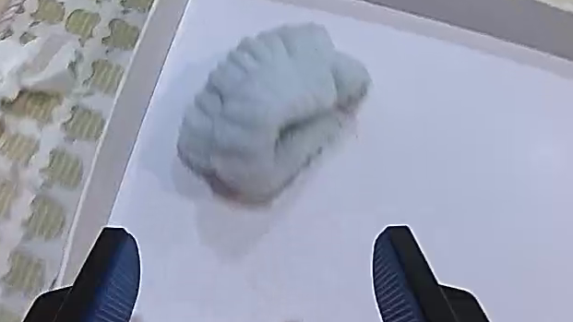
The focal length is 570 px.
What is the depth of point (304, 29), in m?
0.254
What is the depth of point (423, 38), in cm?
30.2
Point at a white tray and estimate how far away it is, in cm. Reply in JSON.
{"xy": [470, 138], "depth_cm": 27.0}
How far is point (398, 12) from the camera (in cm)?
31.0
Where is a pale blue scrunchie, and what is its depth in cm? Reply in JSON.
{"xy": [280, 97], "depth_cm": 22.2}
